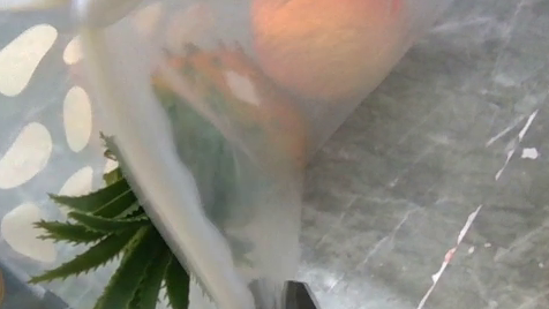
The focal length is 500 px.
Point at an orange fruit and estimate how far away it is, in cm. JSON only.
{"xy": [326, 8], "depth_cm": 28.5}
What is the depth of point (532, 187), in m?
0.269
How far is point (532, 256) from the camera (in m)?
0.268
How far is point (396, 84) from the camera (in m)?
0.298
